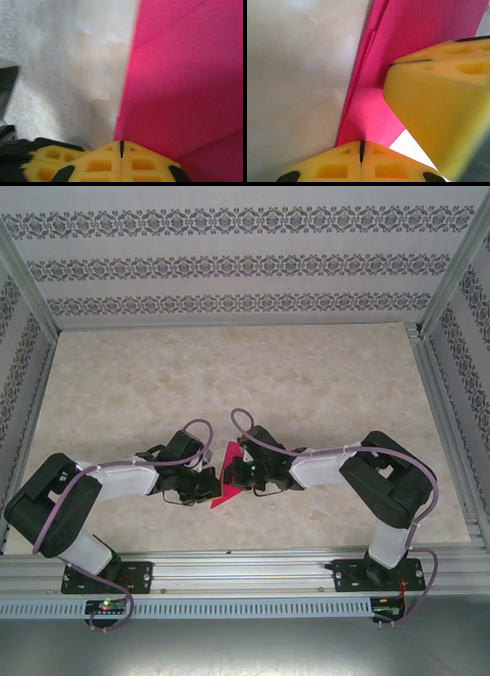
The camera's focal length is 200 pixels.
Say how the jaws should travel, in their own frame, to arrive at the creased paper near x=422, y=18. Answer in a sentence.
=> Head 2.6 centimetres right, 5.9 centimetres up and 1.7 centimetres forward.
